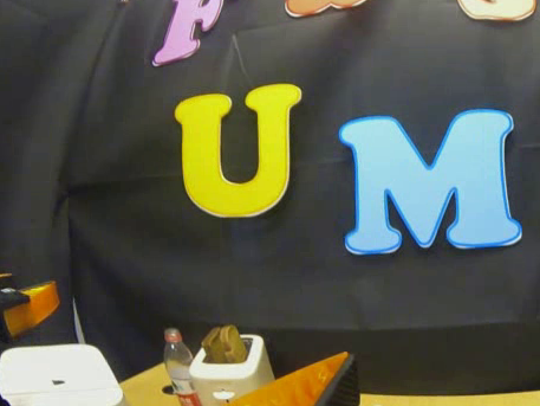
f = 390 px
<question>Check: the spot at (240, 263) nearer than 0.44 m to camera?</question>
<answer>no</answer>
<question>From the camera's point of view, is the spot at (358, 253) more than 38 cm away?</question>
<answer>yes</answer>
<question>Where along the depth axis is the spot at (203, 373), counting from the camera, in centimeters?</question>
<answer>60.0 cm</answer>
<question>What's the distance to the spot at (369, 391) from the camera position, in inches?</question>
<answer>28.9 in</answer>
